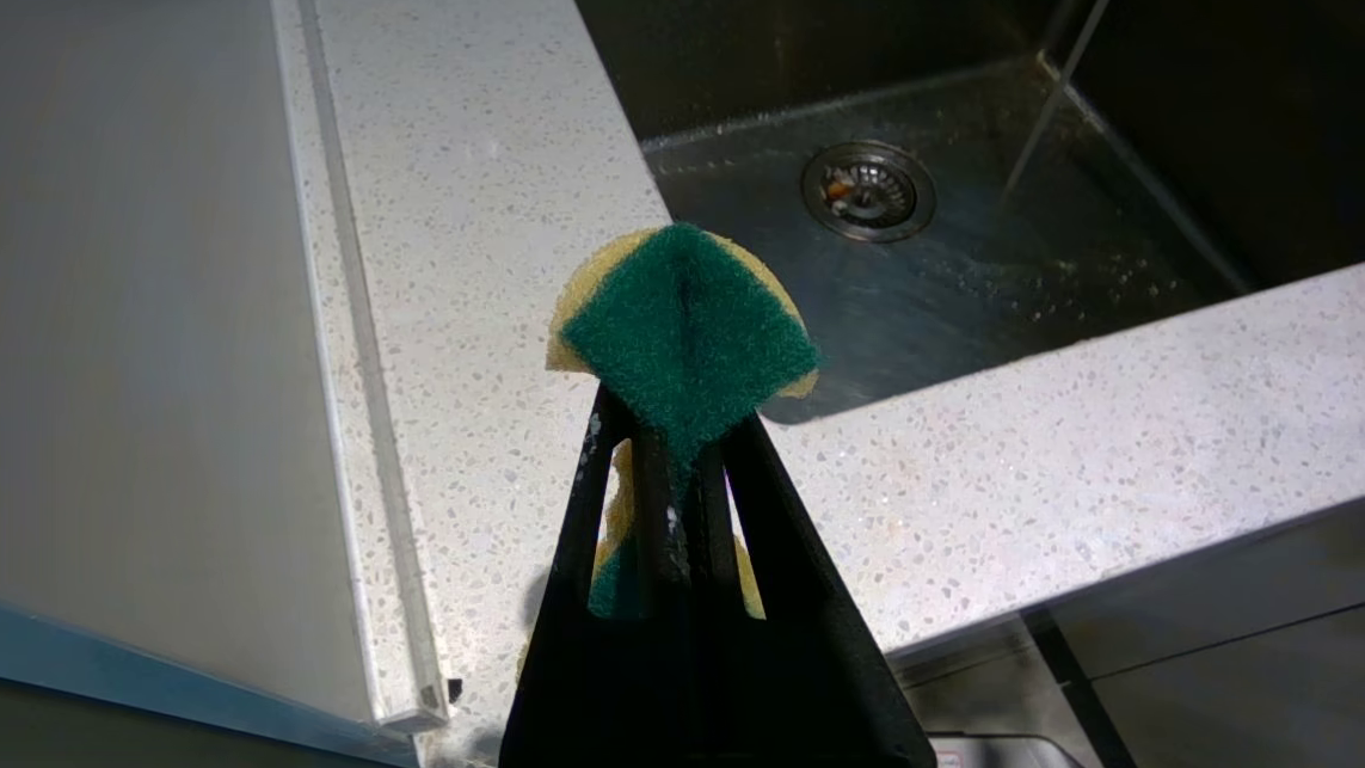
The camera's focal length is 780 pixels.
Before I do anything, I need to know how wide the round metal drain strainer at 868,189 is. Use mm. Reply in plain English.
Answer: The round metal drain strainer at 868,189 is roughly 119 millimeters across.
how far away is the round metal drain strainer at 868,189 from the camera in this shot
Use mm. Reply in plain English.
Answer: The estimated depth of the round metal drain strainer at 868,189 from the camera is 699 millimeters.
